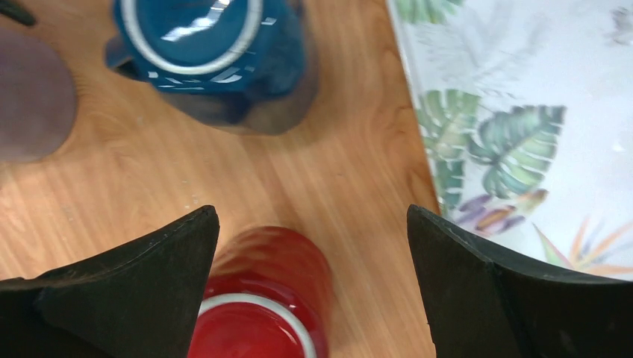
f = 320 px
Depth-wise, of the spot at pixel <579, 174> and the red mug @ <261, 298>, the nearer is the red mug @ <261, 298>.
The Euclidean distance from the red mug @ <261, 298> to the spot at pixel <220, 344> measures 3.1 centimeters.
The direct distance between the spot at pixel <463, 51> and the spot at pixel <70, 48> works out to 26.7 centimeters.
